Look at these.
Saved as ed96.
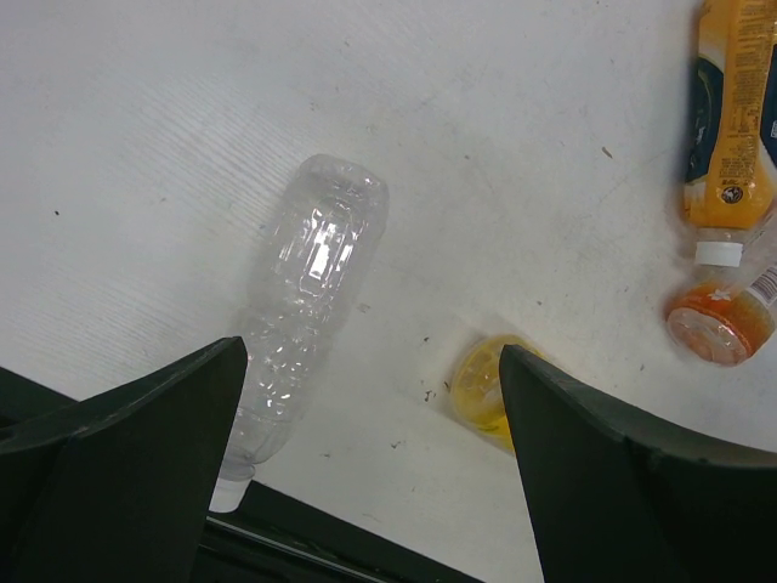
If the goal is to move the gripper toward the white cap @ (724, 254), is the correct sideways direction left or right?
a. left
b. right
b. right
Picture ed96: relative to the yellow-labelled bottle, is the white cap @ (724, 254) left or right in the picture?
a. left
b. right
b. right
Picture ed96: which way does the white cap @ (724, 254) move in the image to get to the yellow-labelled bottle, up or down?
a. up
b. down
b. down
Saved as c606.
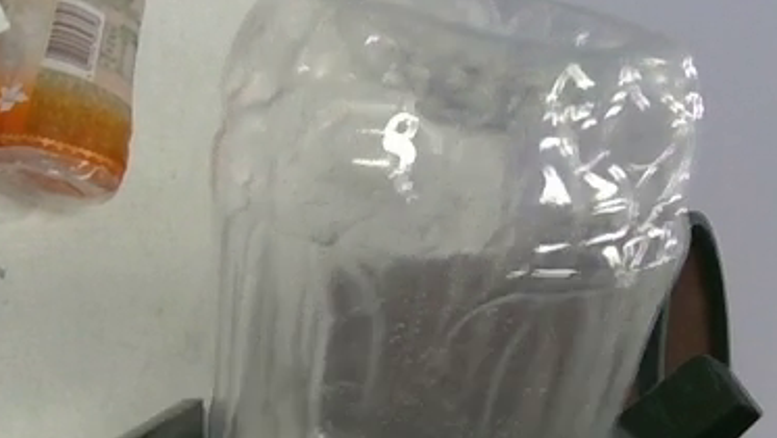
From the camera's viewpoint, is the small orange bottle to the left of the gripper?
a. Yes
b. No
a. Yes
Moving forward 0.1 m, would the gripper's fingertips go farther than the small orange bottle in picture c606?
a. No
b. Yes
a. No
